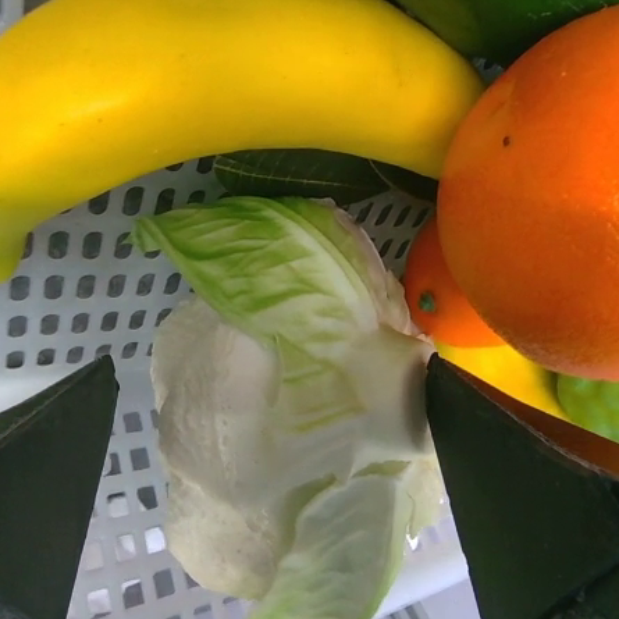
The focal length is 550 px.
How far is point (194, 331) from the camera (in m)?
0.143
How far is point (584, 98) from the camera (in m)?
0.092
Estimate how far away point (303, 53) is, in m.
0.105
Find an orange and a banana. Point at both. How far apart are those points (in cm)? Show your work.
Orange: pixel (591, 173), depth ≈ 9.1 cm
Banana: pixel (209, 75), depth ≈ 10.0 cm
Difference in the image plane ≈ 6.8 cm
Depth difference = 10.0 − 9.1 = 0.9 cm
Total distance = √(difference in the image plane² + depth difference²) = √(6.8² + 0.9²) = 6.9 cm
